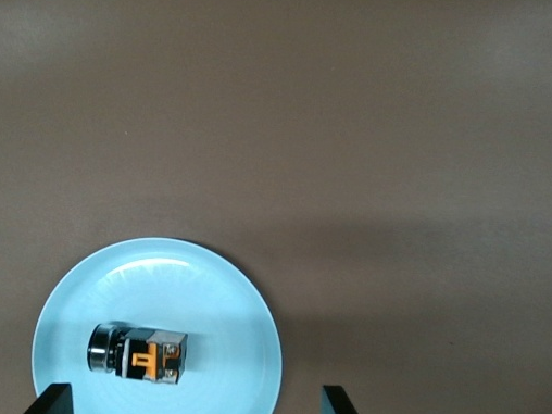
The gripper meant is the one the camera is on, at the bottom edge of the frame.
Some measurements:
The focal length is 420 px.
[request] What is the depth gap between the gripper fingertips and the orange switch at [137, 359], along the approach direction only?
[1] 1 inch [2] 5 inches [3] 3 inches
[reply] [2] 5 inches
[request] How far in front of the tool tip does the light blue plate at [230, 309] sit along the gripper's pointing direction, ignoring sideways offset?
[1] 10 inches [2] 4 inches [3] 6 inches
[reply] [3] 6 inches
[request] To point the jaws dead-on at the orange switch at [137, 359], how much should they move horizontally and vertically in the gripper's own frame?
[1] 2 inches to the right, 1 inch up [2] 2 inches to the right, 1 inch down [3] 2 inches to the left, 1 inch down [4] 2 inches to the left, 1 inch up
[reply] [3] 2 inches to the left, 1 inch down
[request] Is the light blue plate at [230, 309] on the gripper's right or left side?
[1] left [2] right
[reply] [2] right
